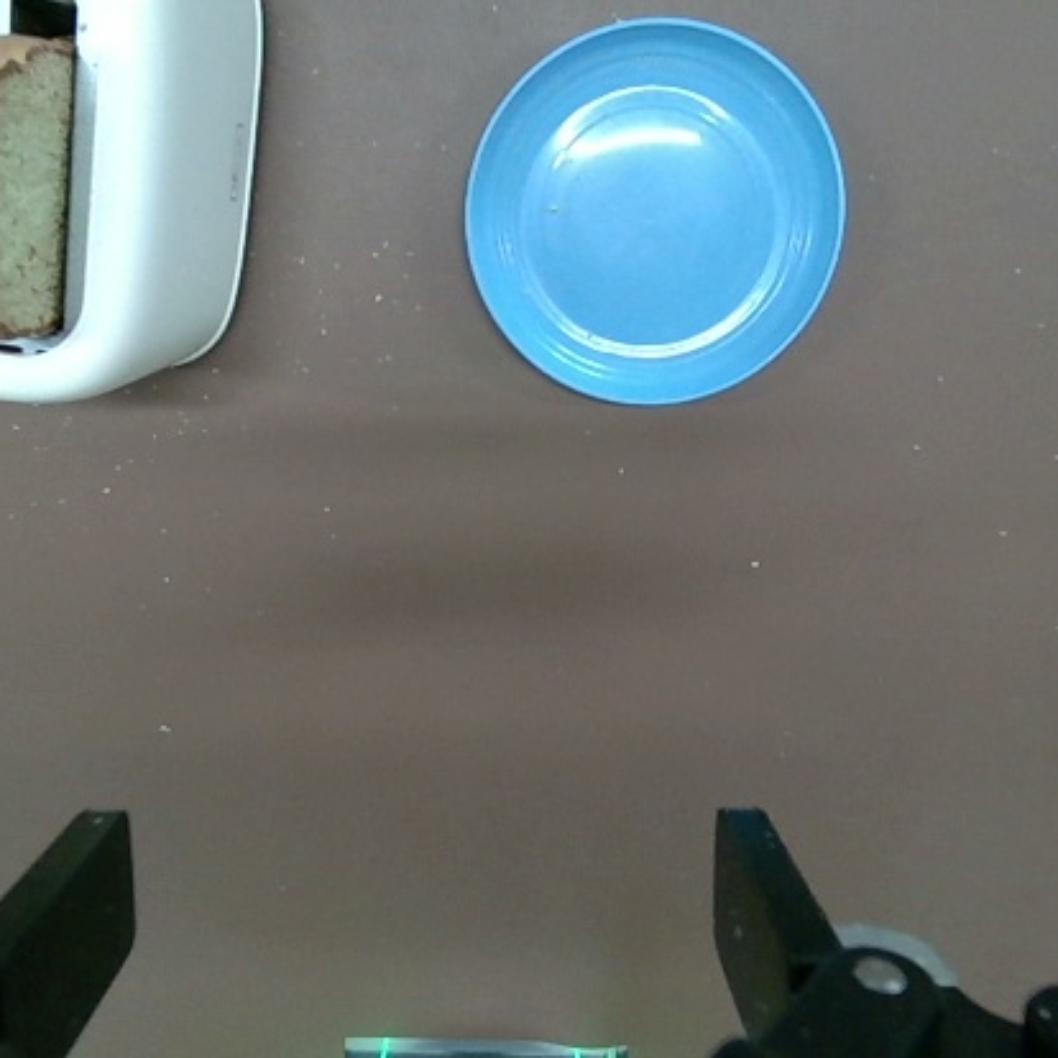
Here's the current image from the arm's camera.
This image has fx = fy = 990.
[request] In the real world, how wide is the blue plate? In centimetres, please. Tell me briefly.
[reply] About 19.8 centimetres across.
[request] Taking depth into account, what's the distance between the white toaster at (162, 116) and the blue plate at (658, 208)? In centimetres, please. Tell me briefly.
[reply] About 26.3 centimetres, straight-line.
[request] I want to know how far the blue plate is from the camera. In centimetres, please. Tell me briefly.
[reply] That's 53.5 centimetres.
